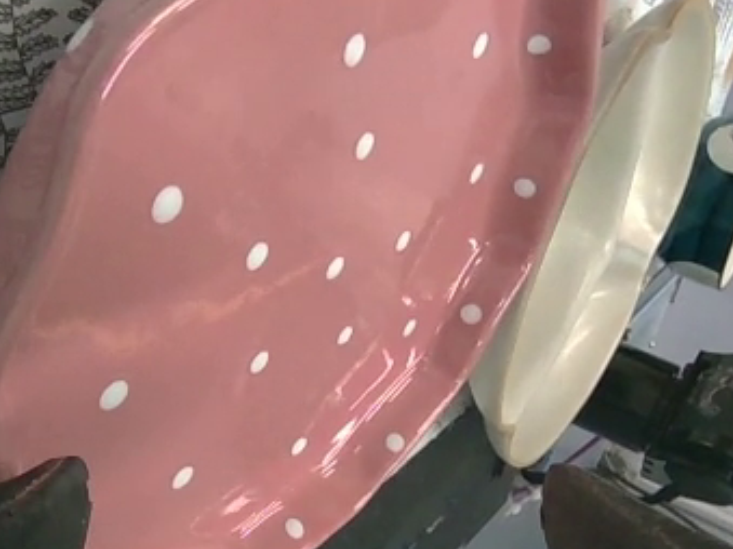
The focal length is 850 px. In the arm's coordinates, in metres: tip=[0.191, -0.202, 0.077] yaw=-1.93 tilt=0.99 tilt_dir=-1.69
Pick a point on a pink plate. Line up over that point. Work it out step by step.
Pink plate: pixel (277, 202)
Spot straight below the gripper: (126, 387)
Gap right in the image ~ 0.043 m
Gap up in the image ~ 0.024 m
Image right, in the arm's axes = (cos(yaw), sin(yaw)) = (cos(-1.93), sin(-1.93)) = (-0.352, -0.936)
Image up, in the arm's axes = (-sin(yaw), cos(yaw)) = (0.936, -0.352)
Move = gap right * image right + gap up * image up = 0.043 * (-0.352, -0.936) + 0.024 * (0.936, -0.352) = (0.007, -0.049) m
New position = tip + move = (0.191, -0.202) + (0.007, -0.049) = (0.198, -0.251) m
Length of the move = sqrt(0.007**2 + (-0.049)**2) = 0.049 m
Lined up before the move (within 0.02 m)? 0.049 >= 0.02, so no
